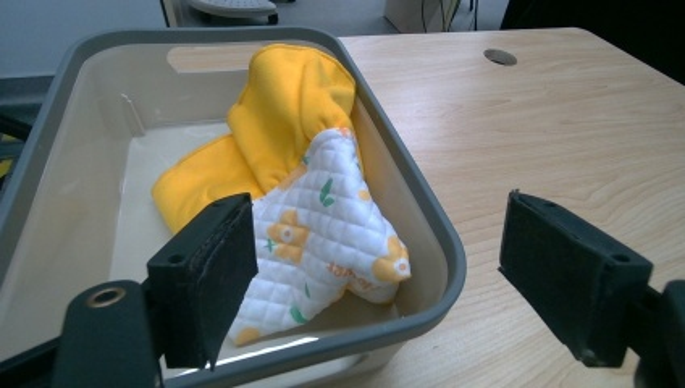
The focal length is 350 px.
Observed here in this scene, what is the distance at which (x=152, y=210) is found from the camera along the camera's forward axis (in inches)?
10.28

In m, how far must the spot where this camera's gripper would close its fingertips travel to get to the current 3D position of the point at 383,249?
0.061

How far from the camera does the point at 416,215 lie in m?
0.190

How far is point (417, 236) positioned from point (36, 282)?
0.181m

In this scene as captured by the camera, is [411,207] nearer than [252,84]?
Yes

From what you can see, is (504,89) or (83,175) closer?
(83,175)

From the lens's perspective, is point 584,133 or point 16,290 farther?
point 584,133

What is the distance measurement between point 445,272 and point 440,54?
414 millimetres

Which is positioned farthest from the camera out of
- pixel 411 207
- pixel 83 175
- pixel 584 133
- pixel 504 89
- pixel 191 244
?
pixel 504 89

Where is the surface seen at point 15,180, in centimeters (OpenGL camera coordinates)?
(-14.9, 0.6, -15.9)

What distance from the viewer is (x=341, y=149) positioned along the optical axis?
0.623ft

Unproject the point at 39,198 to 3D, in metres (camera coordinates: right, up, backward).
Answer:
(-0.146, -0.002, -0.167)

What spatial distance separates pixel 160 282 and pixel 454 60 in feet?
1.654

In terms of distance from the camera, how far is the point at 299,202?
0.677 ft

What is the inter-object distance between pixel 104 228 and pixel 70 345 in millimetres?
214

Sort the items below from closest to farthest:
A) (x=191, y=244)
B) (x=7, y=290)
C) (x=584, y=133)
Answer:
(x=191, y=244) < (x=7, y=290) < (x=584, y=133)

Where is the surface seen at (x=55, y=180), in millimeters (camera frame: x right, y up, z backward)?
(-152, 7, -183)

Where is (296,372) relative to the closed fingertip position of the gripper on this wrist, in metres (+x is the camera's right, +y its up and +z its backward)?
(-0.029, -0.069, -0.037)

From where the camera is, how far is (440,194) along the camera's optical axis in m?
0.308

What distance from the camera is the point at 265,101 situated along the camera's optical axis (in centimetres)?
22.4

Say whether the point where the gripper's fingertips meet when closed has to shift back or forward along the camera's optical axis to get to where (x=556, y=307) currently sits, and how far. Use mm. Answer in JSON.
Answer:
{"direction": "back", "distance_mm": 36}

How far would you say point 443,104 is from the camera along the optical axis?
1.334 feet

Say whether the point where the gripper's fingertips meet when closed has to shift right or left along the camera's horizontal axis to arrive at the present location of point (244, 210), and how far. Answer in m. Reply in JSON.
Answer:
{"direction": "left", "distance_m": 0.035}

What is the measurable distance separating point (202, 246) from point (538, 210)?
0.077 meters

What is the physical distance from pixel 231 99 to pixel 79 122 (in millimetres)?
129

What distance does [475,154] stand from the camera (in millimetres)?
351

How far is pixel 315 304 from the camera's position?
192 mm
